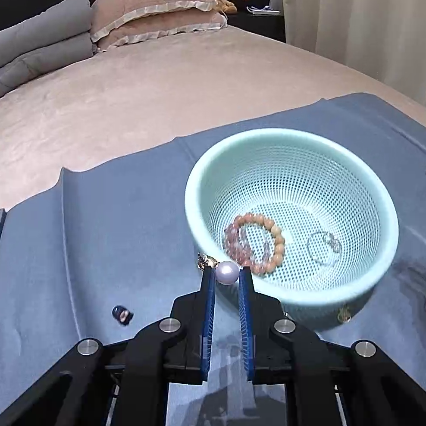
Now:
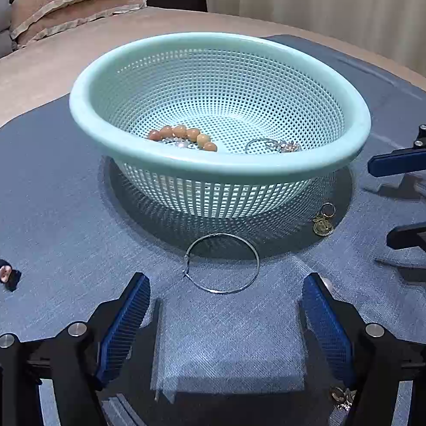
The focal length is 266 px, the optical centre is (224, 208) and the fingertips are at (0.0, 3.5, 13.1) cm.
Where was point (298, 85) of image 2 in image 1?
[353, 188]
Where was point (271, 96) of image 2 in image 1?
[331, 190]
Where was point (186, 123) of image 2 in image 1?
[263, 207]
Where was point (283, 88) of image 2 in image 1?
[342, 187]
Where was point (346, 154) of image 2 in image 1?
[372, 284]
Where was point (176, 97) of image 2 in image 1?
[257, 182]
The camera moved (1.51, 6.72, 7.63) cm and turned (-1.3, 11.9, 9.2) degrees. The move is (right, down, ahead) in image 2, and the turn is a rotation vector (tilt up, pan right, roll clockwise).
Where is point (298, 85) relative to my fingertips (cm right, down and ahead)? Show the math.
In image 1: (353, 188)
Lens distortion: too large to triangulate
Depth by eye ~ 21.1 cm
Right of the camera ~ 6.6 cm
Down from the camera ~ -10.9 cm
From the fingertips = (right, down, depth) - fingertips = (6.6, -10.9, 21.1) - (0.0, 3.5, 13.1) = (6.6, -14.4, 8.0) cm
Would closing now pinch that exact spot? no
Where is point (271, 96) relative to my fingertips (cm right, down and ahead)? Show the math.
In image 1: (331, 190)
Lens distortion: too large to triangulate
Depth by eye ~ 23.4 cm
Right of the camera ~ 4.5 cm
Down from the camera ~ -10.7 cm
From the fingertips = (right, down, depth) - fingertips = (4.5, -10.7, 23.4) - (0.0, 3.5, 13.1) = (4.5, -14.2, 10.3) cm
Would closing now pinch that exact spot? no
